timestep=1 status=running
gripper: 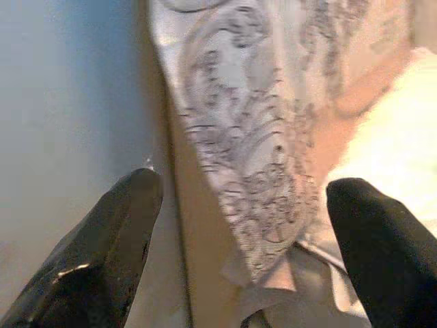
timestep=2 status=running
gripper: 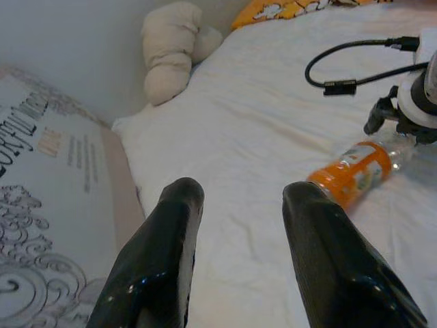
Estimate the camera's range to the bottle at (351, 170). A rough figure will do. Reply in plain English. Close to 13 inches.
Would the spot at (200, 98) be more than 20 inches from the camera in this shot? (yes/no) yes
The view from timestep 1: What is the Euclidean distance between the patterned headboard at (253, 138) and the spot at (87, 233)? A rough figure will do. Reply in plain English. They're about 9 inches apart.
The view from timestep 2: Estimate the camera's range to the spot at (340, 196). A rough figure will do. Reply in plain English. It's roughly 13 inches from the lens.
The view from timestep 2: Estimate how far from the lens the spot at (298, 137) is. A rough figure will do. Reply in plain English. 20 inches from the camera.
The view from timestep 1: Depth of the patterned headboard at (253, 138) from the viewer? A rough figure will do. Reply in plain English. 11 inches.
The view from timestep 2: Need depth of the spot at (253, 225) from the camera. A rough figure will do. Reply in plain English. About 16 inches.
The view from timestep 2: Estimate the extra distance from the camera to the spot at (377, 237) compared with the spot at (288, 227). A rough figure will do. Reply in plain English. About 9 inches further away.
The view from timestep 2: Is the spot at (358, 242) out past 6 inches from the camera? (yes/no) no
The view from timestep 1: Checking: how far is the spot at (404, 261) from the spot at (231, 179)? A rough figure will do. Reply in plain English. About 9 inches, straight-line.
